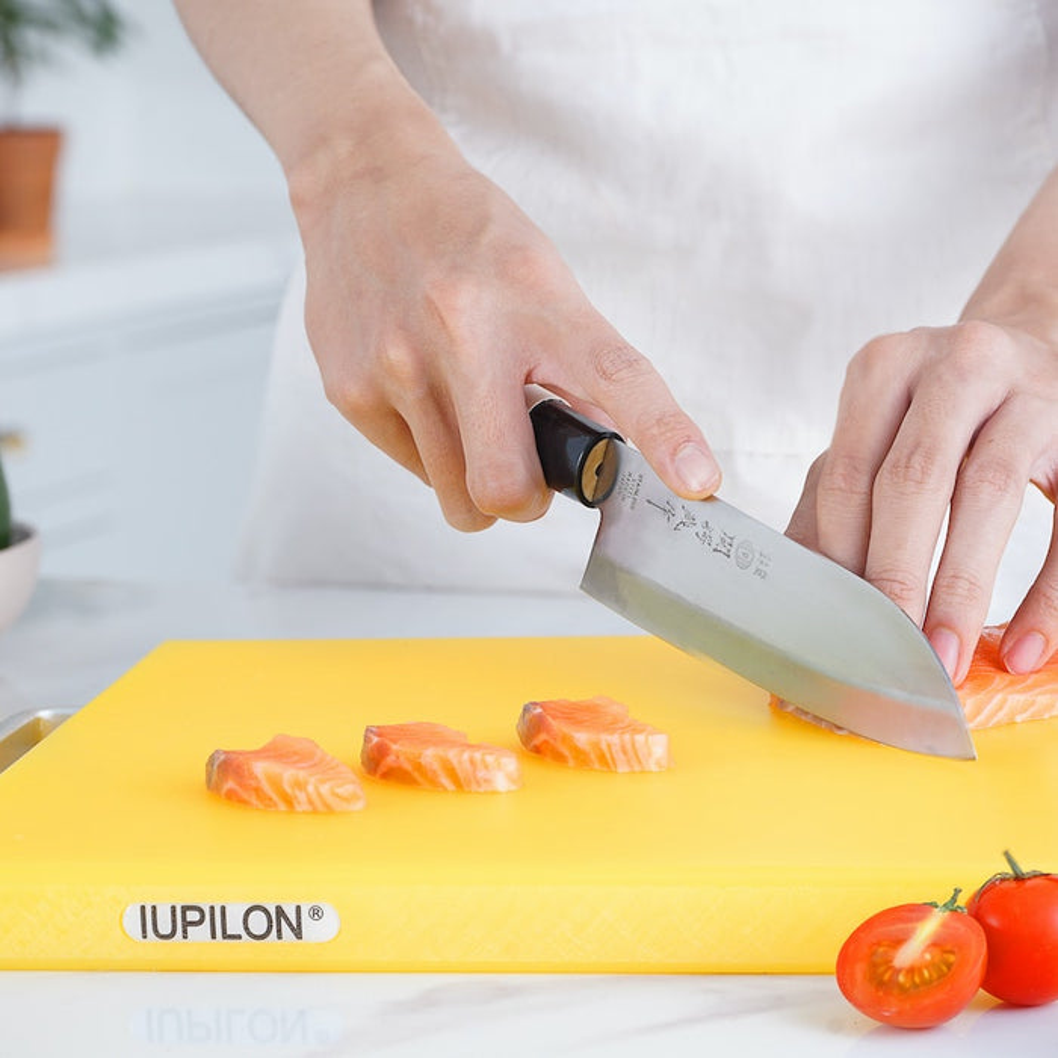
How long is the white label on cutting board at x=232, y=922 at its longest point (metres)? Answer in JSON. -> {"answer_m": 0.065}
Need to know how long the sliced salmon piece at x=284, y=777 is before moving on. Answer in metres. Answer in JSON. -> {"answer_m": 0.050}
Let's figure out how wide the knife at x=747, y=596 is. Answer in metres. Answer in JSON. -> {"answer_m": 0.049}
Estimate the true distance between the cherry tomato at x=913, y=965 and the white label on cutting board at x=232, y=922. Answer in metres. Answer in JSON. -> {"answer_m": 0.202}
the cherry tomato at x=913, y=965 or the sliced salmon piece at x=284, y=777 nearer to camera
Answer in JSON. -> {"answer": "cherry tomato"}
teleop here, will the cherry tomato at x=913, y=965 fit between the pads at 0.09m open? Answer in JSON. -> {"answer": true}
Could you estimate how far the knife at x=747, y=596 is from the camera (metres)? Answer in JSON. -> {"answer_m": 0.890}
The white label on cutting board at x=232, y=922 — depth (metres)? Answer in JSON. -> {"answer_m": 0.771}
